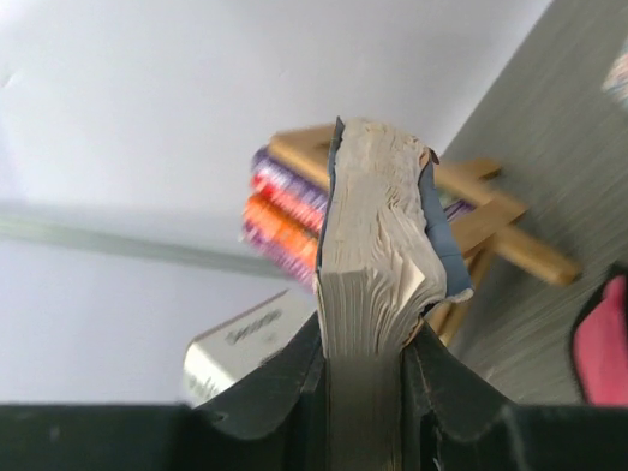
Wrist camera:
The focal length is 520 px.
Operator: How far does the surface at (365, 167) lie from the point of view of this shot (centimetres)? Return JSON.
Robot: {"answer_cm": 14.7}
Operator: Does the surface at (333, 368) or the surface at (351, 13) sit farther from the camera? Return JSON.
Robot: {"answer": "surface at (351, 13)"}
Operator: How far back from the lens is the surface at (531, 251) (centimetres)? Return JSON.
Robot: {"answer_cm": 39.4}
